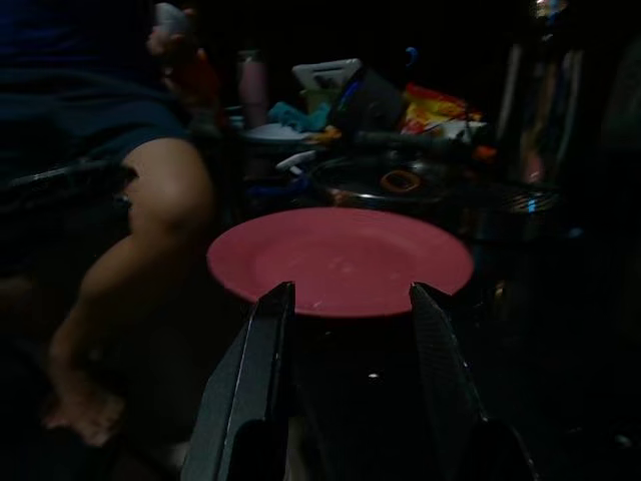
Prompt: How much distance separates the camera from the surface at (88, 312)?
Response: 25.7 inches.

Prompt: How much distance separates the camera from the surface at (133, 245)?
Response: 22.9 inches.

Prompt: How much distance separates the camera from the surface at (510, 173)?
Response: 18.9 inches.

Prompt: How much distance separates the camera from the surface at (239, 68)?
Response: 41.9 inches.

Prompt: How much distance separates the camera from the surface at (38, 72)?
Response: 27.1 inches.

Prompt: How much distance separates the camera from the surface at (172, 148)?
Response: 24.4 inches.

